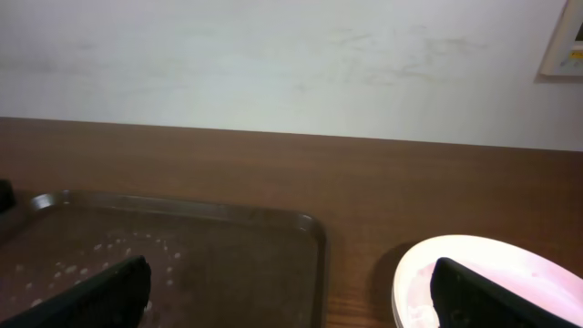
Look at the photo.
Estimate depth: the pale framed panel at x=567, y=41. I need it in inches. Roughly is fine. Somewhere near 19 in.
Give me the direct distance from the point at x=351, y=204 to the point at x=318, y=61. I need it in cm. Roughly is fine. About 30 cm.
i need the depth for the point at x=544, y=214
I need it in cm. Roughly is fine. Its depth is about 39 cm.
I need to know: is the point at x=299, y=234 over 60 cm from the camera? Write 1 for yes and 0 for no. 0
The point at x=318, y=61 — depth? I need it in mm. I'd estimate 567 mm.
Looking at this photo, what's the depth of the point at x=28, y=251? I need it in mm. The point at x=28, y=251 sits about 334 mm away.
